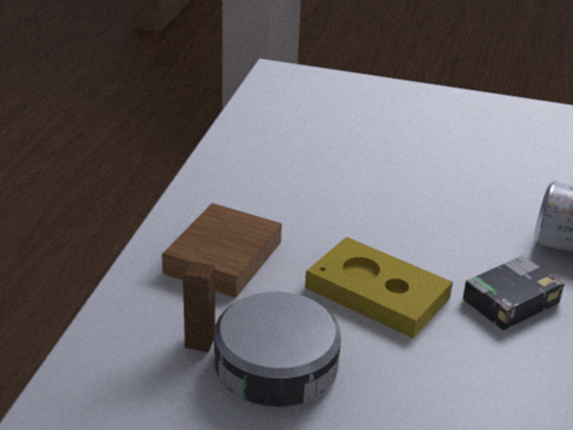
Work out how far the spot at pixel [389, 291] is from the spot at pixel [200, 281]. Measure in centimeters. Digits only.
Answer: 15.1
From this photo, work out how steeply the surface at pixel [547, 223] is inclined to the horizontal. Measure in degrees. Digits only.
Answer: 77
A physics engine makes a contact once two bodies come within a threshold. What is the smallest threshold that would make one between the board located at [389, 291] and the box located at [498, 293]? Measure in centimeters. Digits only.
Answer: 0.9
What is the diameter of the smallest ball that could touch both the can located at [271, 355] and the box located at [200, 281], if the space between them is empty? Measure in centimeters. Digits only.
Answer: 0.6
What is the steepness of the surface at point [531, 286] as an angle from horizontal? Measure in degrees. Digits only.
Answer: 0
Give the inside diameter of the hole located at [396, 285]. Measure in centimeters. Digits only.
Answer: 1.8
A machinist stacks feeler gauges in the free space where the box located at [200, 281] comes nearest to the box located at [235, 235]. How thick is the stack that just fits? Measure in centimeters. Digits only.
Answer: 4.6
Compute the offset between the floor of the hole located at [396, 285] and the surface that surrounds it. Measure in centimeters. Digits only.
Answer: 0.8
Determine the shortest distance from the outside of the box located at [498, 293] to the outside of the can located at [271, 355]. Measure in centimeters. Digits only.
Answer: 11.8
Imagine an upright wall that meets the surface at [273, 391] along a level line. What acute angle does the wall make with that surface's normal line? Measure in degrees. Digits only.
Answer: 90
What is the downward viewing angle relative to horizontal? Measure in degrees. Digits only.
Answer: 34
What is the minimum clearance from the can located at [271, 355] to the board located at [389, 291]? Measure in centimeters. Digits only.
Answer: 4.1
